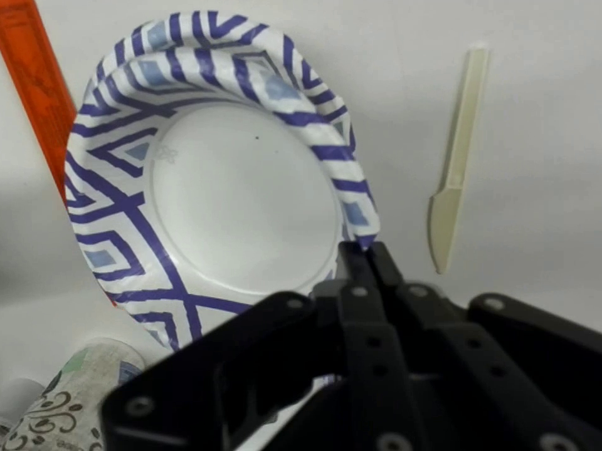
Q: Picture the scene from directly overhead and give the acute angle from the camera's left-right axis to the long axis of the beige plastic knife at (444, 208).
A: Approximately 90 deg.
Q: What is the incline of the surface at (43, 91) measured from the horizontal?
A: Approximately 7 deg.
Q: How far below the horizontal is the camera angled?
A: Approximately 60 deg.
